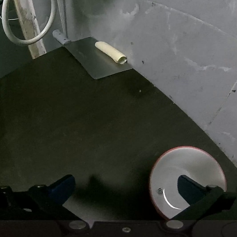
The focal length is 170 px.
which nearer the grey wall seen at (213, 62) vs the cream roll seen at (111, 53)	The grey wall.
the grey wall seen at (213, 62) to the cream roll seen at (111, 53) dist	213 millimeters.
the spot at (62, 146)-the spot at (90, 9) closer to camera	The spot at (62, 146).
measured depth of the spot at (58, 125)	237 millimeters.
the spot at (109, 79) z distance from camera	297 millimeters.
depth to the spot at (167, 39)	212 millimeters.
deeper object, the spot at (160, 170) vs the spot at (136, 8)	The spot at (136, 8).
